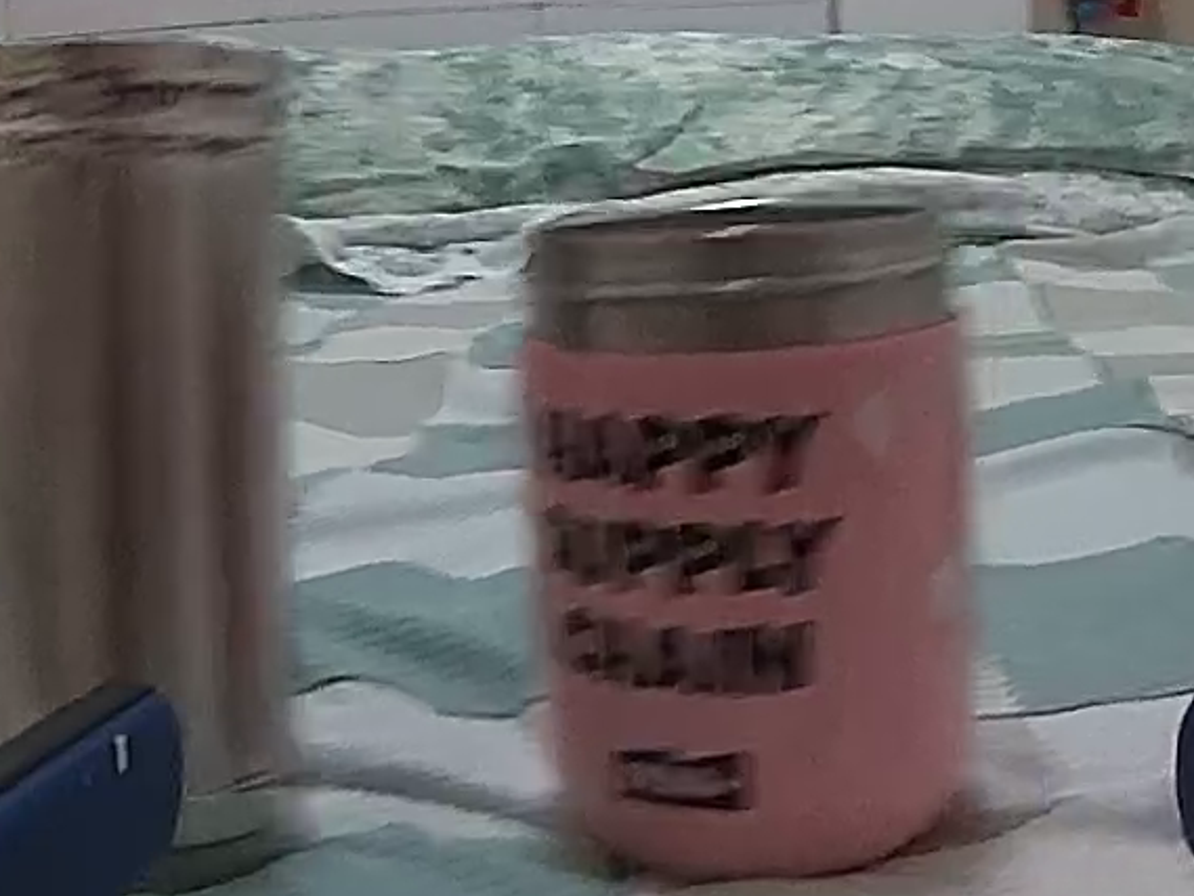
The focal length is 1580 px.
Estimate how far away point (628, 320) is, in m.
0.251
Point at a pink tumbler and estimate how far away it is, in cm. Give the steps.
Pixel: (743, 387)
Opposite edges: (535, 555), (966, 530)
Span in pixels = sqrt((966 - 535)**2 + (555 - 530)**2) = 432 px
Physical span ~ 7.3 cm
Distance from the camera = focal length * physical span / span in pixels = 1580 * 7.3 / 432 = 26.7 cm
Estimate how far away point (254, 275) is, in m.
0.274
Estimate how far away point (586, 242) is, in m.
0.256
